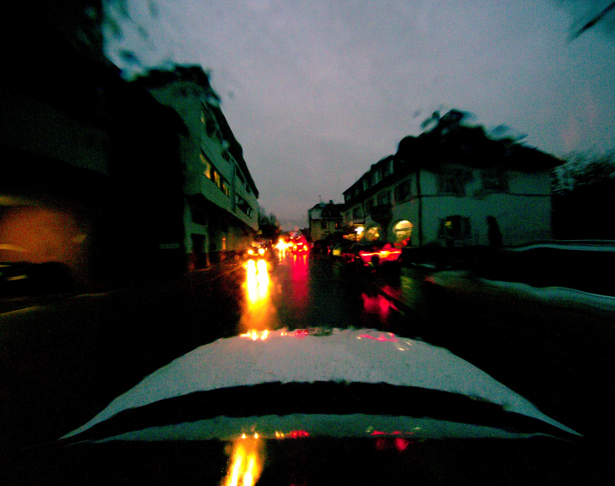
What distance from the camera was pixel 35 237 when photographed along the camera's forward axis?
26.7ft

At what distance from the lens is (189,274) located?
12694 mm

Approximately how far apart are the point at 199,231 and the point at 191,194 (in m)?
2.72

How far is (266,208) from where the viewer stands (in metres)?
45.3

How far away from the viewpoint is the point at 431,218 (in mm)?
17875

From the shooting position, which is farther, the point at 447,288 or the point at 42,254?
the point at 42,254

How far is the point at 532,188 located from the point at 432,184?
9230mm

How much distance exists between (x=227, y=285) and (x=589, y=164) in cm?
3598

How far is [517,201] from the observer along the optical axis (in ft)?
62.5

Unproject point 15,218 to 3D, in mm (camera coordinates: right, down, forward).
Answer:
(-10490, -815, 8143)

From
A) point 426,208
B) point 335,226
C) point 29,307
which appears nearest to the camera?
point 29,307

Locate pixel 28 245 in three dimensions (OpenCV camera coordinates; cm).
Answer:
(-997, 15, 810)

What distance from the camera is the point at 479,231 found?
60.5 ft

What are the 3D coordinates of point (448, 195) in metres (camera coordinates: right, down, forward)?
(10.70, -3.57, 18.07)

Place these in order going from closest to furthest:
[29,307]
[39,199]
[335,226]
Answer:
[29,307] → [39,199] → [335,226]

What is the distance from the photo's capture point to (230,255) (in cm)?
2311

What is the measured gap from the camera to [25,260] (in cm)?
810

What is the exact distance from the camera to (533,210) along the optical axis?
19206mm

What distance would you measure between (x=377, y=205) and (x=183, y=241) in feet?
64.8

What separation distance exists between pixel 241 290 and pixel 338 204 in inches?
1913

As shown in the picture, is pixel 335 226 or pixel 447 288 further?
pixel 335 226

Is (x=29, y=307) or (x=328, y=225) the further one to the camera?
(x=328, y=225)

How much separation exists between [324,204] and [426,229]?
3783 cm
